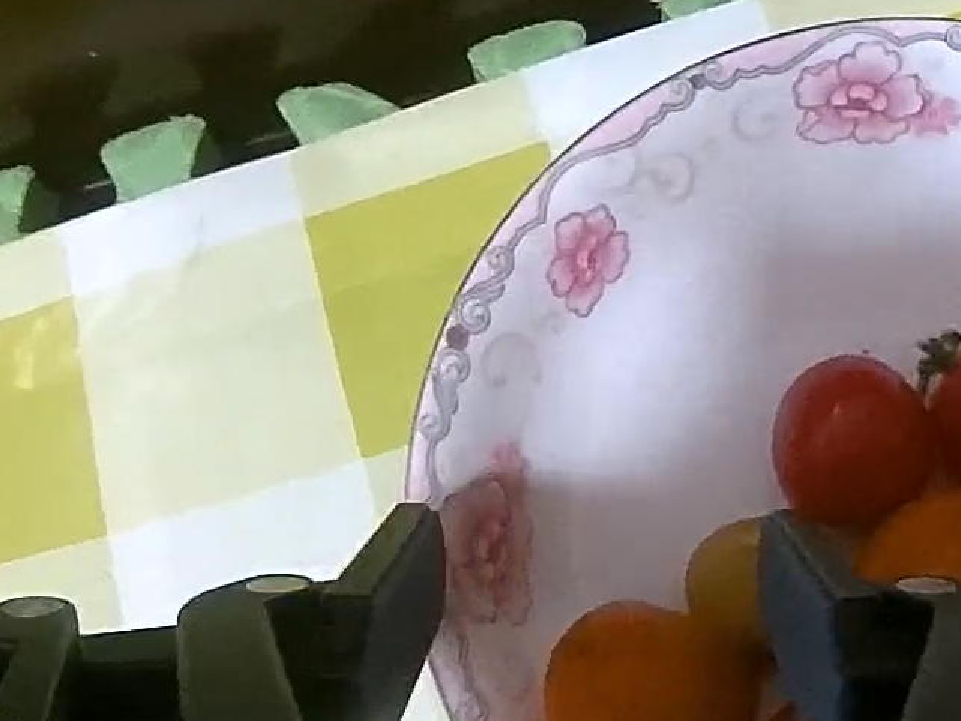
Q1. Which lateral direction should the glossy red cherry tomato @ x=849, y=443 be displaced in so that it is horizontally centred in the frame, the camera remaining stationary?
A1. Left.

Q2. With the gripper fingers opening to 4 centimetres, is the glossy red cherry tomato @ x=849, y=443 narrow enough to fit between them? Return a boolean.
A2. True

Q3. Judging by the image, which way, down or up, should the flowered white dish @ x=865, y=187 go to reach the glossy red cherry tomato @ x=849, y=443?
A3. Down.

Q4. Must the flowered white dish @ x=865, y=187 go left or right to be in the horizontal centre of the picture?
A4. Left.

